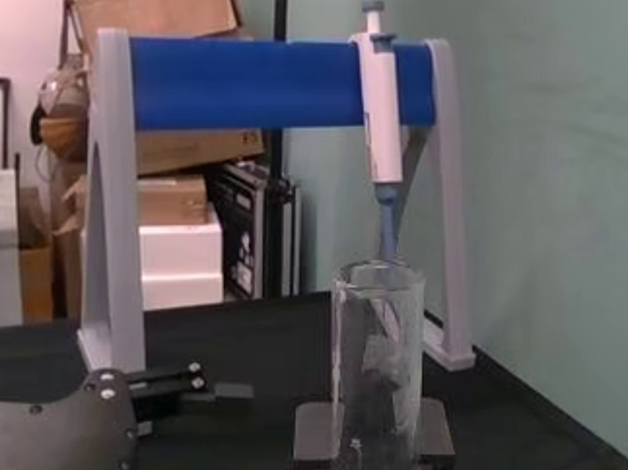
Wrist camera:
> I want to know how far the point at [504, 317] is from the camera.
44.3 inches
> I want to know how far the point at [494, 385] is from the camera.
25.4 inches
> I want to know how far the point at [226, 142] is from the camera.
72.0 inches
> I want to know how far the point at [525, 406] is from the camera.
24.1 inches
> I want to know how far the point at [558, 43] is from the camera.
37.4 inches
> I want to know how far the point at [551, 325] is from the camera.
40.6 inches
